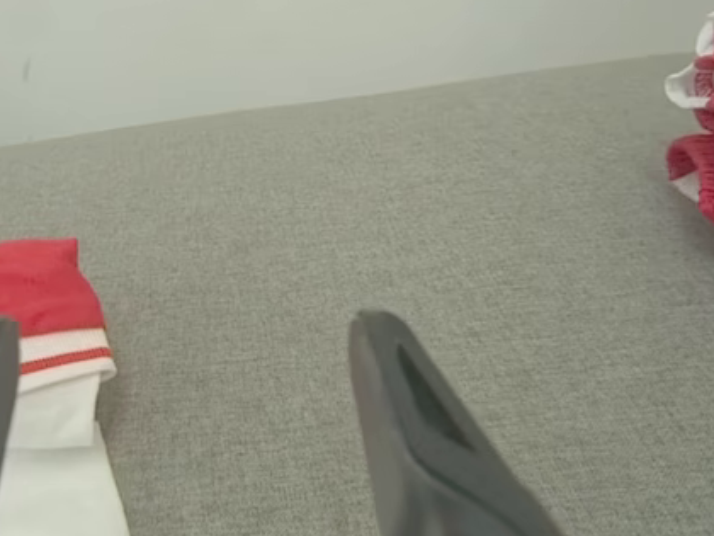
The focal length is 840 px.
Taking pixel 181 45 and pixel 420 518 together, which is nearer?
pixel 420 518

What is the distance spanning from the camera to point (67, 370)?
214 mm

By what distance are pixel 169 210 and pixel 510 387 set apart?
0.17 metres

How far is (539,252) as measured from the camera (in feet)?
1.02

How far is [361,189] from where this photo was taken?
1.173ft

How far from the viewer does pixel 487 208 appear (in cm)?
34.0

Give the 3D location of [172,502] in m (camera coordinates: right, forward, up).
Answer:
(-0.049, 0.216, -0.063)

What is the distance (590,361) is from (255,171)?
0.18 m

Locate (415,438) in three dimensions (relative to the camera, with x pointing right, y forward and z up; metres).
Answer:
(0.006, 0.091, -0.018)

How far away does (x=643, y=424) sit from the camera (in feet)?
0.79

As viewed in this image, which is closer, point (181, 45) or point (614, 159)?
point (614, 159)

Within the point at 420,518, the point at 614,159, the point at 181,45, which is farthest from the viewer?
the point at 181,45

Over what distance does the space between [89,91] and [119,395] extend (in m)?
0.44

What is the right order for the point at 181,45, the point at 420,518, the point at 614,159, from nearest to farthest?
the point at 420,518, the point at 614,159, the point at 181,45

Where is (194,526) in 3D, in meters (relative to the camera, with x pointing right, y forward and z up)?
(-0.042, 0.209, -0.067)

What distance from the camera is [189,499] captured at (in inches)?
8.49

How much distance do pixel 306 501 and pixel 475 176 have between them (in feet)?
0.62

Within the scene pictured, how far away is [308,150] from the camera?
402 millimetres

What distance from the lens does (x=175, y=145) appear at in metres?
0.42

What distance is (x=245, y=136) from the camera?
16.85 inches

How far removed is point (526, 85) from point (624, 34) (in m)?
0.24

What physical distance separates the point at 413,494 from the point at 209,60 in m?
0.59
